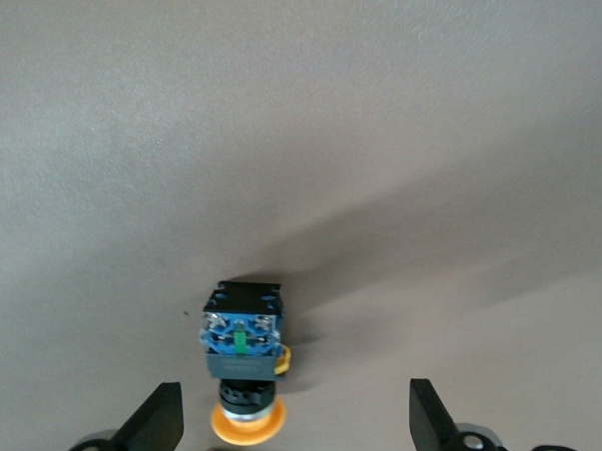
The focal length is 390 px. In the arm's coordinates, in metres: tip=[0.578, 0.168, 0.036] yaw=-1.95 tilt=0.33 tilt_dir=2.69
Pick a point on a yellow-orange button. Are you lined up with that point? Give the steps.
Yellow-orange button: pixel (244, 359)
Going straight down, the gripper lands at: (305, 323)
Offset right in the picture ≈ -0.027 m
Offset up in the picture ≈ -0.001 m
Picture right, in the arm's axes = (cos(yaw), sin(yaw)) = (cos(-1.95), sin(-1.95)) = (-0.370, -0.929)
Picture up, in the arm's axes = (-sin(yaw), cos(yaw)) = (0.929, -0.370)
Move = offset right · picture right + offset up · picture up = -0.027 · (-0.370, -0.929) + (-0.001) · (0.929, -0.370) = (0.009, 0.025) m
Target = tip + move = (0.578, 0.168) + (0.009, 0.025) = (0.587, 0.193) m
Distance to move = √(0.009² + 0.025²) = 0.027 m
Lined up (within 0.02 m)? 0.027 ≥ 0.02, so no
